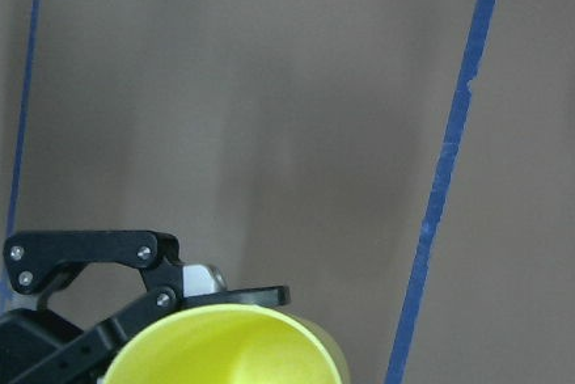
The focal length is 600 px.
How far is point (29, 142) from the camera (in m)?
0.533
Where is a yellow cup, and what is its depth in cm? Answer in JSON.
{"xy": [225, 363], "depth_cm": 23.7}
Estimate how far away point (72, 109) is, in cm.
49.7
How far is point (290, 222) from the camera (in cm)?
37.9
